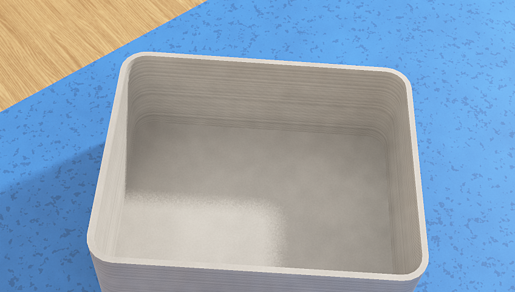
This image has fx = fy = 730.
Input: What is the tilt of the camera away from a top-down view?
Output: 35 degrees
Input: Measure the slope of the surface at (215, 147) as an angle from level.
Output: 0 degrees
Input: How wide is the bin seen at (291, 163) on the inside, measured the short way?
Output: 11.8 centimeters
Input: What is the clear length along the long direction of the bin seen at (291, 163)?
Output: 14.7 centimeters
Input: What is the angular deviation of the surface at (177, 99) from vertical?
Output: 0 degrees
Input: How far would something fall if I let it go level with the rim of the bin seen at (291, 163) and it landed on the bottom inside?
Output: 5.9 centimeters
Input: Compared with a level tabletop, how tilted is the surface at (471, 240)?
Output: 0 degrees
